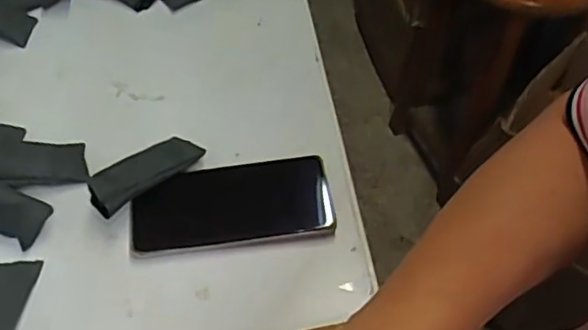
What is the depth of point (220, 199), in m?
0.50
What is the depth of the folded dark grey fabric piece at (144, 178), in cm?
50.3
